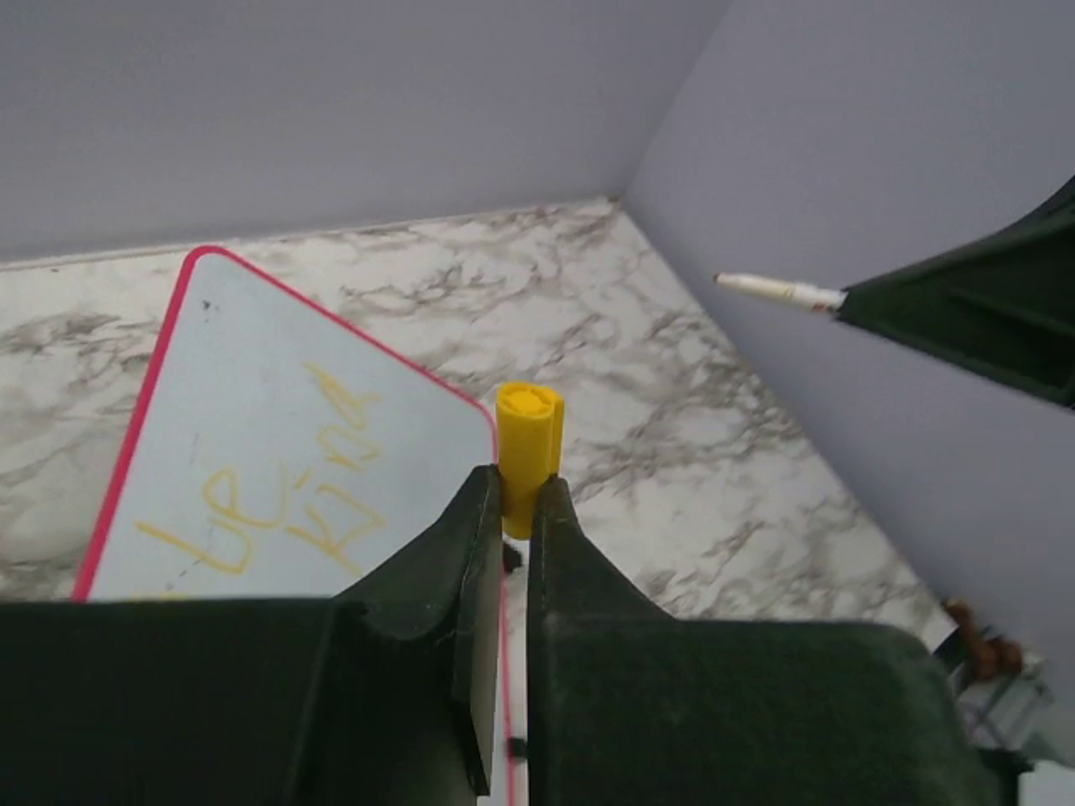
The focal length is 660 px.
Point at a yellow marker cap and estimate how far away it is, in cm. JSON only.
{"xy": [528, 410], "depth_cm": 12.7}
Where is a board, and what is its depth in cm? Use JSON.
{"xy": [293, 452], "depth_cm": 42.4}
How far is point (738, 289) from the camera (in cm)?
26.4
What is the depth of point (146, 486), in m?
0.340
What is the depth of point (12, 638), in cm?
3.4
